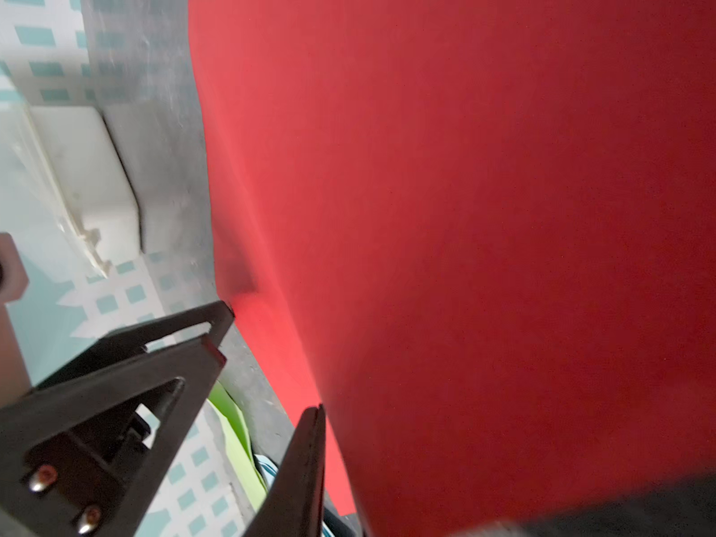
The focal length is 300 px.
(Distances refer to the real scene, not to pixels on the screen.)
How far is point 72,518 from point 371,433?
0.110m

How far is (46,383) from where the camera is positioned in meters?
0.114

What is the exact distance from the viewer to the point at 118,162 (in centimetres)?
35.8

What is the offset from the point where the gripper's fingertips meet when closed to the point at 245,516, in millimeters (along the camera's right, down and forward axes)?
(-236, 444, 542)

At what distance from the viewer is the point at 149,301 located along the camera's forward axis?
23.93 inches

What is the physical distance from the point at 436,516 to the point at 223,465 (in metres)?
0.775

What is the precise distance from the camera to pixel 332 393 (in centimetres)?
11.1

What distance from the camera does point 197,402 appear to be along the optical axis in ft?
0.405

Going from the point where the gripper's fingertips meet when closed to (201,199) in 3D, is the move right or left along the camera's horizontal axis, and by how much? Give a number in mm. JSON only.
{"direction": "left", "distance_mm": 88}

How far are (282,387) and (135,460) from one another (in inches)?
2.80

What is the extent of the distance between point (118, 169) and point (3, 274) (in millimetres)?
286

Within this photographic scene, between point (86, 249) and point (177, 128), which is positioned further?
point (86, 249)

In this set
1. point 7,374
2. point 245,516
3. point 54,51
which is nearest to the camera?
point 7,374

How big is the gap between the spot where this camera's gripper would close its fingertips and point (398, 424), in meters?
0.022

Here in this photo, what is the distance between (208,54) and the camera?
10.7 cm

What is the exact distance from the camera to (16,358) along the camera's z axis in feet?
0.451

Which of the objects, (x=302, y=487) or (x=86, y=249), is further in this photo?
(x=86, y=249)

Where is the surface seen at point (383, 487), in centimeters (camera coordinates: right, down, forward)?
(0.6, 5.1, 7.7)

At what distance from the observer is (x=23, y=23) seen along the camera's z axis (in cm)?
28.3

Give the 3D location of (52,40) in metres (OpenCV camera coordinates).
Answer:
(-0.350, -0.243, 0.311)

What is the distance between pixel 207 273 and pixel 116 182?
0.252 meters

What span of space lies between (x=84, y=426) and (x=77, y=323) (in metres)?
0.590

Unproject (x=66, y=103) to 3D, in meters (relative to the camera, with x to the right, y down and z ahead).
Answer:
(-0.434, -0.230, 0.410)

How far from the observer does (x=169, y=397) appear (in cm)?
12.4

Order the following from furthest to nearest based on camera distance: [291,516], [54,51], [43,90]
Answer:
[43,90], [54,51], [291,516]

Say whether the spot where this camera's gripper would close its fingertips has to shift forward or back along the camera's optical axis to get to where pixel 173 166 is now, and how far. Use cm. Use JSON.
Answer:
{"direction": "forward", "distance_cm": 9.6}

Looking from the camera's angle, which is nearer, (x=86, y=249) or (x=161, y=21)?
(x=161, y=21)
